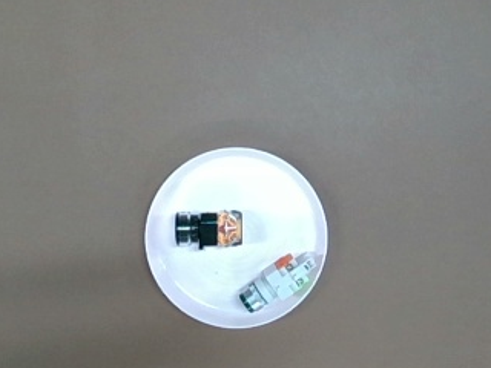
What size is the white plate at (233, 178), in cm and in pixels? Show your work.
Real size ≈ 18.6 cm
Opposite edges: (144, 237), (327, 237)
Size in the image = 327 − 144 = 183 px
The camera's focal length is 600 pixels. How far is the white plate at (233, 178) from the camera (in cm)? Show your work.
Distance = focal length × real size / size in the image = 600 × 18.6 / 183 = 61.0 cm
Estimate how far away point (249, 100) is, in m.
0.60
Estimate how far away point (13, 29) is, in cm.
59.4
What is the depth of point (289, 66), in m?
0.60
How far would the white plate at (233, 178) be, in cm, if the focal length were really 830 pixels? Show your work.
Distance = focal length × real size / size in the image = 830 × 18.6 / 183 = 84.4 cm
